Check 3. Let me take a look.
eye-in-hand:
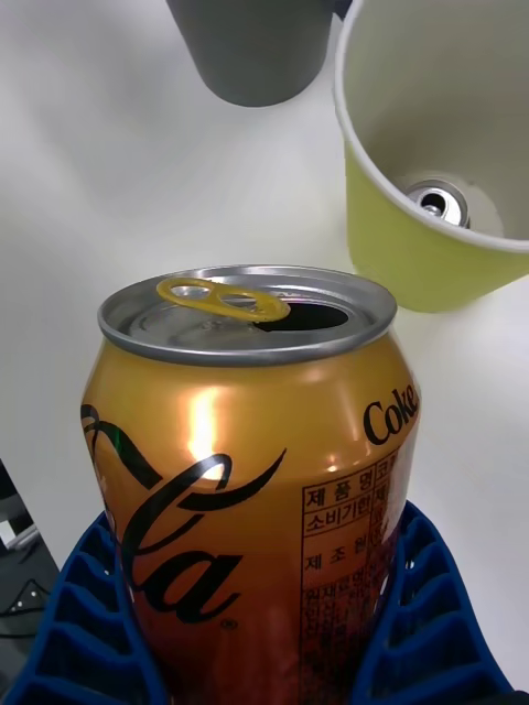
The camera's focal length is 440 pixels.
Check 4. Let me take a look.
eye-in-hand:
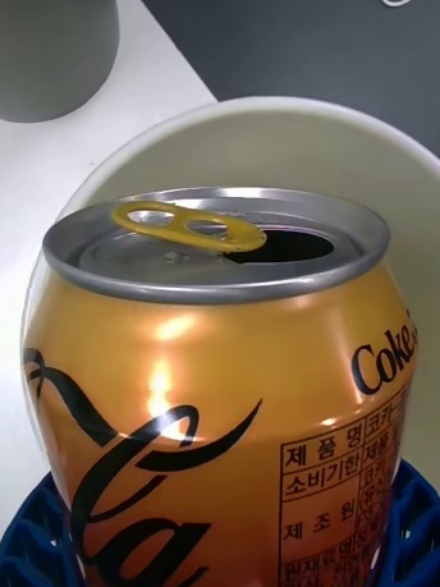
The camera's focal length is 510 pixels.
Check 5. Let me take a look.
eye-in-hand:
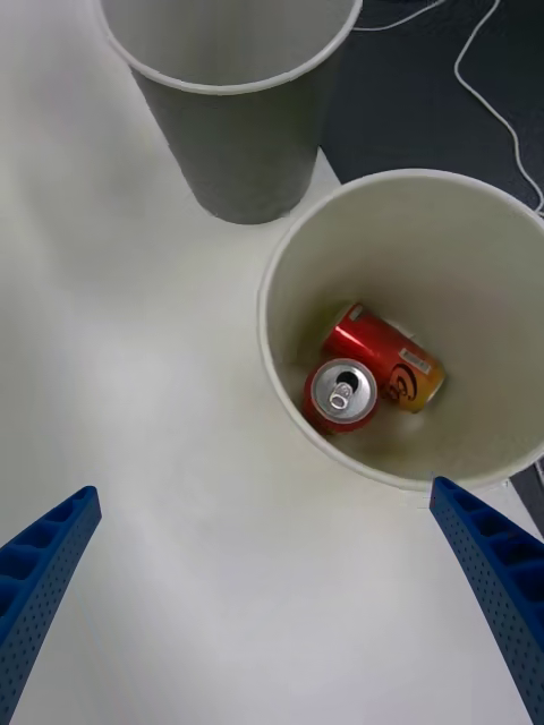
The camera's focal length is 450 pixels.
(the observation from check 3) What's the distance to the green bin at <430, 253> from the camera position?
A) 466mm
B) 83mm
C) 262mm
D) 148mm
C
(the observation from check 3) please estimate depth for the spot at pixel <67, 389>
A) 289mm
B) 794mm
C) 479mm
C
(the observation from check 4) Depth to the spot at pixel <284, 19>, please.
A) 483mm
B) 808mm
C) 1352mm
A
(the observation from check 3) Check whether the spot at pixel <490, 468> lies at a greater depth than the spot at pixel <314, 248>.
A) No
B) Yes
A
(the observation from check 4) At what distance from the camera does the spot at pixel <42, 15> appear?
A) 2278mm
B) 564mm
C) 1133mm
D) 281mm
D
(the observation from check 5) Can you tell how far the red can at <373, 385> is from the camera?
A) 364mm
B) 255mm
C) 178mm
A
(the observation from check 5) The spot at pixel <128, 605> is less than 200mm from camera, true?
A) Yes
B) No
B
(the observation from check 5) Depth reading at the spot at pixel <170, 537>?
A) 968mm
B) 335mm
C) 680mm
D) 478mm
D
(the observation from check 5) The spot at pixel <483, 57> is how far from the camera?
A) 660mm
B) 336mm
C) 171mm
A
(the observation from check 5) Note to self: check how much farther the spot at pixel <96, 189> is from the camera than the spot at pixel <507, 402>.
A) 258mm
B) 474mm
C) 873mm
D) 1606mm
A
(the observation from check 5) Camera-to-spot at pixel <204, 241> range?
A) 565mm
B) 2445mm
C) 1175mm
A
